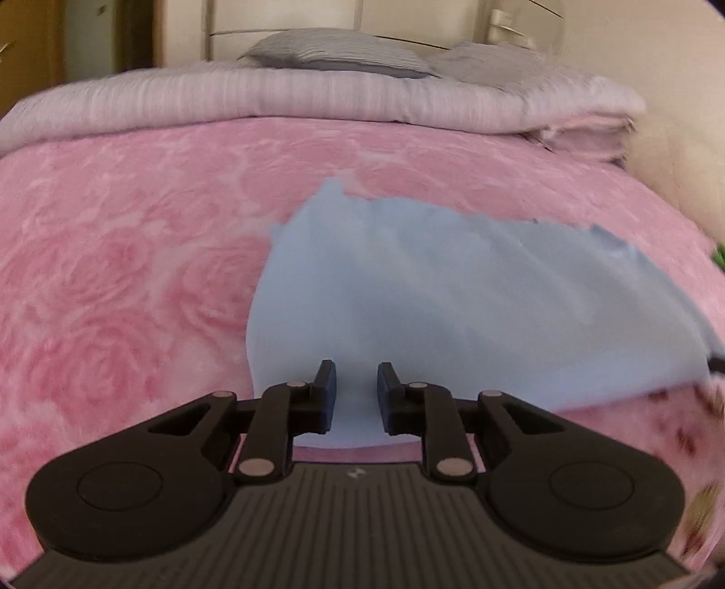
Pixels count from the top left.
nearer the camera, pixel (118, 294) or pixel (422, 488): Pixel (422, 488).
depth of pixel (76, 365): 16.2 cm.
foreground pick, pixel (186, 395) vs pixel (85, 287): Pixel (186, 395).
